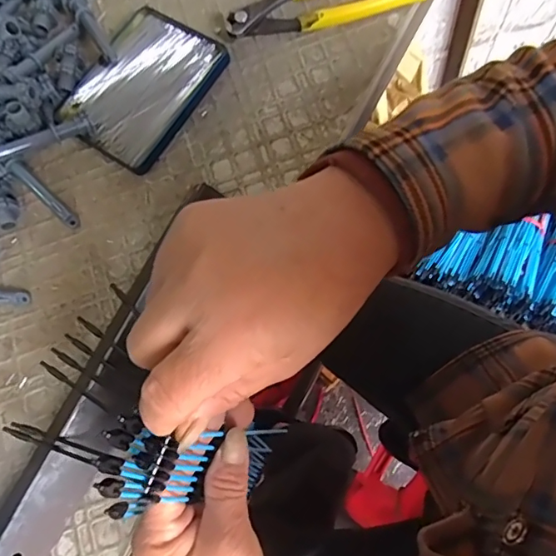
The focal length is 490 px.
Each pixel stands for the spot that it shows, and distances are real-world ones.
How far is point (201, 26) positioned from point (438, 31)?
620 mm

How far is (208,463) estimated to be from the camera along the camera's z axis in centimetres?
26.0

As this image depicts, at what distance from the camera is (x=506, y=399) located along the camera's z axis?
0.427 metres

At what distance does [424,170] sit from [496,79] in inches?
2.85

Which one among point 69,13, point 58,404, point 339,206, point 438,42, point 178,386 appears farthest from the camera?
point 438,42

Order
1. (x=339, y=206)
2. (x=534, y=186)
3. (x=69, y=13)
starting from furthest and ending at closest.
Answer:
(x=69, y=13)
(x=534, y=186)
(x=339, y=206)

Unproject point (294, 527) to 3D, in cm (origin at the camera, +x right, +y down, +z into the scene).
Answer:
(2.0, 29.1, 55.5)

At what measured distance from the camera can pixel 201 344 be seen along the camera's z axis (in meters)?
0.174

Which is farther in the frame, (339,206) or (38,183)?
(38,183)

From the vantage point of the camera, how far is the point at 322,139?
395mm

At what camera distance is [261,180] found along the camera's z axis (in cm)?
39.3

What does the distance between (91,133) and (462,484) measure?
416mm

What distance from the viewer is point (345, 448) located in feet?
2.737

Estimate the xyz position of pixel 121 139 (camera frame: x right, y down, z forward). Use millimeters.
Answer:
(-124, -110, 412)

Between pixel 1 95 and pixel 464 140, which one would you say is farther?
pixel 1 95

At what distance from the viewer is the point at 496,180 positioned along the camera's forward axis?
223 millimetres

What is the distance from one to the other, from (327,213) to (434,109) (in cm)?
7.9

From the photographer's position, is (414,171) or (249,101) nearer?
(414,171)

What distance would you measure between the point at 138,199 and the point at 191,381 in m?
0.262

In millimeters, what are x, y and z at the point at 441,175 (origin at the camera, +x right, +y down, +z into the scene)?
(71, -44, 211)

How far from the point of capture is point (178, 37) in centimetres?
43.2

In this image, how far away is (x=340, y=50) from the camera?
0.414 metres

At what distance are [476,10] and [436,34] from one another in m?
0.096
